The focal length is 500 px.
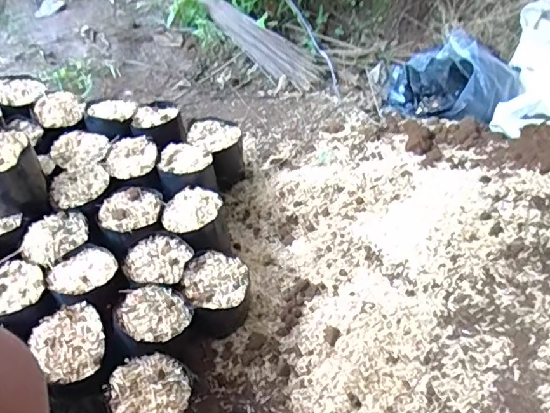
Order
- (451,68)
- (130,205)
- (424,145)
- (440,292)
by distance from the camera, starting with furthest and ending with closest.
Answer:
(451,68) > (424,145) > (130,205) > (440,292)

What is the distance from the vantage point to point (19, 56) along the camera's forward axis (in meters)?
1.146

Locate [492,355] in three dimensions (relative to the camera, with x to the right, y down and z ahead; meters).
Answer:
(0.249, 0.171, 0.577)

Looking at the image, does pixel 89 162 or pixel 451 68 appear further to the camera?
pixel 451 68

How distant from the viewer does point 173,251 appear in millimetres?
720

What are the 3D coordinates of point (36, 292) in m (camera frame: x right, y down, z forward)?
(-0.311, 0.112, 0.656)

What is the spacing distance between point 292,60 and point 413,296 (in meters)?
0.717

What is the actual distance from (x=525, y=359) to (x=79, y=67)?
3.417 ft

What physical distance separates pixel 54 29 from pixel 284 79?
0.590 metres

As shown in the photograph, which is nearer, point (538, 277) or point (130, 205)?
point (538, 277)

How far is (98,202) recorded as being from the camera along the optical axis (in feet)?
2.496

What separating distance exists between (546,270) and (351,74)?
80.3 cm

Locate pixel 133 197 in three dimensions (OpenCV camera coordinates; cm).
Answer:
(-21.8, -1.4, 77.5)

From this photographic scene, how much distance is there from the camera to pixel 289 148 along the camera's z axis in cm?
99.9

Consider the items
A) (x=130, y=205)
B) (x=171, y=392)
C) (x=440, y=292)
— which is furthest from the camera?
(x=130, y=205)

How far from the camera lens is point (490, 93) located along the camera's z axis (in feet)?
3.619

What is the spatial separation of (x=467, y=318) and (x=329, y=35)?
0.999m

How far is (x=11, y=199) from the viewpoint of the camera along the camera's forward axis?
71.8cm

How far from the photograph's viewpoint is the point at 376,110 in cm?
116.1

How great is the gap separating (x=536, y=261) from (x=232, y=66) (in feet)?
2.851

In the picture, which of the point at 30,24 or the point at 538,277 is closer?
the point at 538,277

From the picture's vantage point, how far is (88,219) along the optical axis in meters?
0.750

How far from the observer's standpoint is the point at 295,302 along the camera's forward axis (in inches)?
29.92
